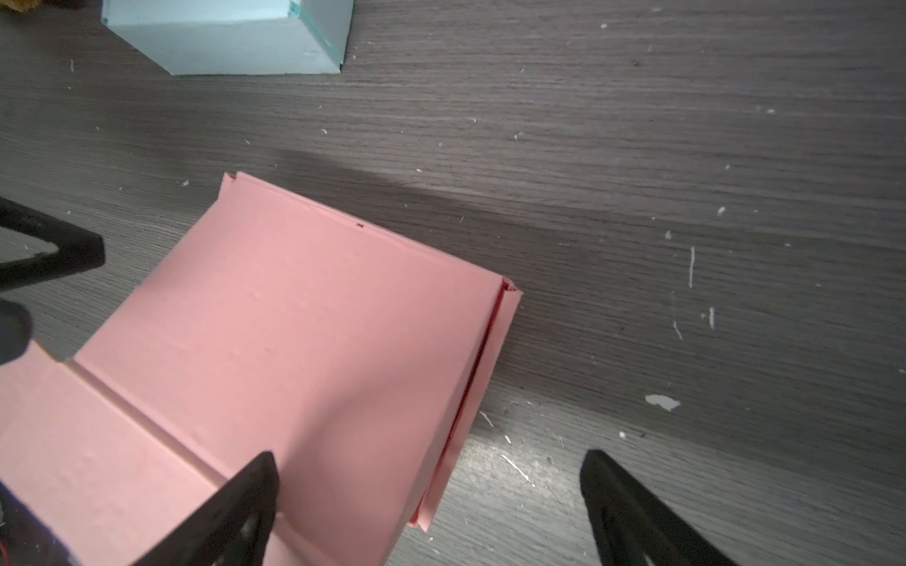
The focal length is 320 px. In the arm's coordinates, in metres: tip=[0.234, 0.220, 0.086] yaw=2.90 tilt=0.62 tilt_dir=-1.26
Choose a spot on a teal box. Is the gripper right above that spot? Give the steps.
Teal box: pixel (196, 36)
Going straight down, the gripper lands at: (434, 458)
Error right in the image ≈ -0.157 m
Error up in the image ≈ 0.194 m
Image right, in the arm's axes = (cos(yaw), sin(yaw)) = (cos(2.90), sin(2.90)) = (-0.971, 0.239)
Image up, in the arm's axes = (-sin(yaw), cos(yaw)) = (-0.239, -0.971)
Move = error right * image right + error up * image up = -0.157 * (-0.971, 0.239) + 0.194 * (-0.239, -0.971) = (0.106, -0.226) m
Target = tip + move = (0.234, 0.220) + (0.106, -0.226) = (0.340, -0.006) m
Length of the move = sqrt(0.106^2 + (-0.226)^2) = 0.250 m
Lined up (within 0.02 m)? 0.250 >= 0.02, so no
